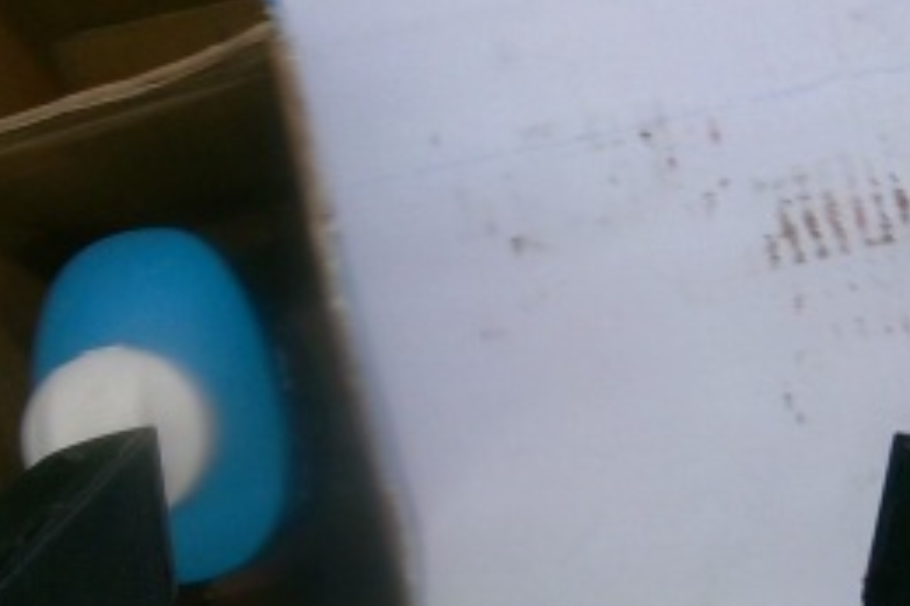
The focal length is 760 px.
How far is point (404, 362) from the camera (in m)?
0.339
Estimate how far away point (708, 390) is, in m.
0.347
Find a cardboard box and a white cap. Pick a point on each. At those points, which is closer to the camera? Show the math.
Cardboard box: pixel (61, 117), depth ≈ 17.1 cm
White cap: pixel (117, 390), depth ≈ 13.2 cm
Depths: 13.2 < 17.1
Closer to the camera: white cap
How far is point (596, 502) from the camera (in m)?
0.347
